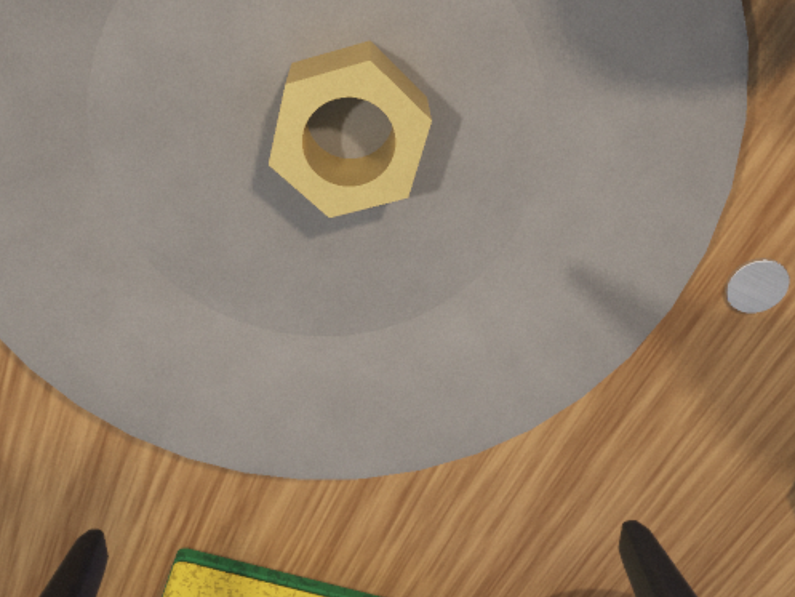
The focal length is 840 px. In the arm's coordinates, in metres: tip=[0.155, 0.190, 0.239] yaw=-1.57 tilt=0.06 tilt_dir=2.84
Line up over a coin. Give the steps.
Coin: at (757, 285)
Spot straight below the gripper: (364, 97)
Error right in the picture ≈ 0.123 m
Error up in the picture ≈ -0.069 m
Picture right, in the arm's axes = (cos(yaw), sin(yaw)) = (cos(-1.57), sin(-1.57)) = (0.001, -1.000)
Picture up, in the arm's axes = (-sin(yaw), cos(yaw)) = (1.000, 0.001)
Move = error right * picture right + error up * picture up = 0.123 * (0.001, -1.000) + (-0.069) * (1.000, 0.001) = (-0.069, -0.123) m
Goal = tip + move = (0.155, 0.190) + (-0.069, -0.123) = (0.086, 0.067) m
Length of the move = sqrt((-0.069)^2 + (-0.123)^2) = 0.141 m
Lined up to begin with (within 0.02 m)? 0.141 >= 0.02, so no
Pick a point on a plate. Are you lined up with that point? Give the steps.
Plate: at (159, 95)
Spot straight below the gripper: (364, 97)
Error right in the picture ≈ -0.057 m
Error up in the picture ≈ -0.005 m
Picture right, in the arm's axes = (cos(yaw), sin(yaw)) = (cos(-1.57), sin(-1.57)) = (0.001, -1.000)
Picture up, in the arm's axes = (-sin(yaw), cos(yaw)) = (1.000, 0.001)
Move = error right * picture right + error up * picture up = -0.057 * (0.001, -1.000) + (-0.005) * (1.000, 0.001) = (-0.005, 0.057) m
Goal = tip + move = (0.155, 0.190) + (-0.005, 0.057) = (0.150, 0.247) m
Length of the move = sqrt((-0.005)^2 + 0.057^2) = 0.057 m
Lined up (within 0.02 m)? 0.057 >= 0.02, so no
